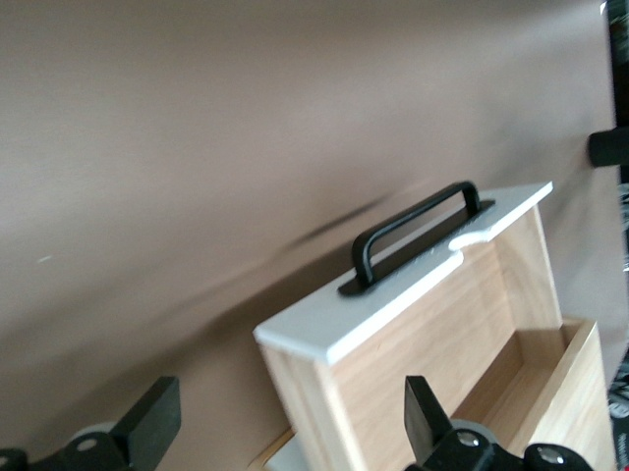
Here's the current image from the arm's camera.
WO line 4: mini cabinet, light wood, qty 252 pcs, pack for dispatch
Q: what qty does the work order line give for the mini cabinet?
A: 252 pcs
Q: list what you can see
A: wooden drawer unit, black handle, gripper fingers, brownish surface, dark items at right edge
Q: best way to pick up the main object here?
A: Grip it by the black handle on top and lift gently, keeping it level so the open part doesn't slide out.
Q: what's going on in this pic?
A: A small light-wood drawer unit with a white top and black handle sits on a brownish surface, with black gripper fingers at the bottom of the view.
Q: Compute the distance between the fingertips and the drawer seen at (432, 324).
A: 9.7 in
